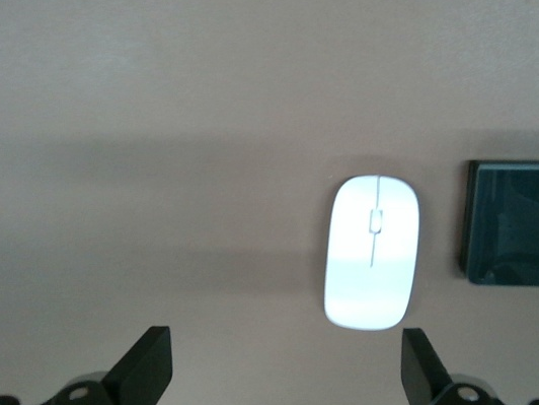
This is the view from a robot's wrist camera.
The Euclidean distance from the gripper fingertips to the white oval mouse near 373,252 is 10 cm.
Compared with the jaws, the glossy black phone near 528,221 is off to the right.
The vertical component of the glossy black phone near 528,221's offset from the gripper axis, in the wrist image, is 4 cm up.
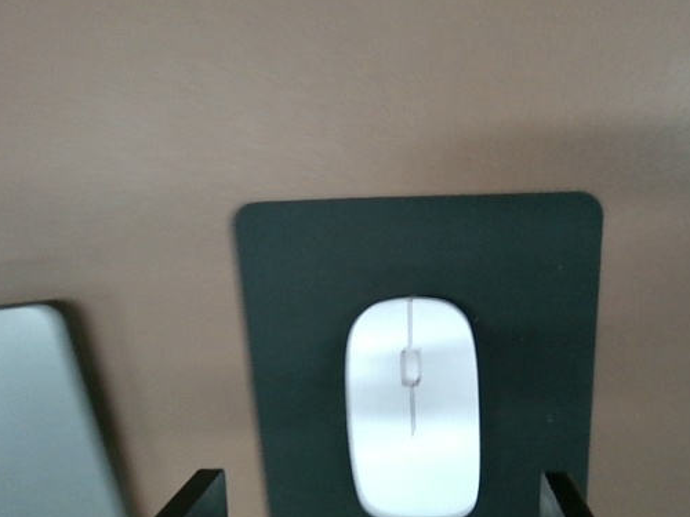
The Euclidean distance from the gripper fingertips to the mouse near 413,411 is 7 cm.
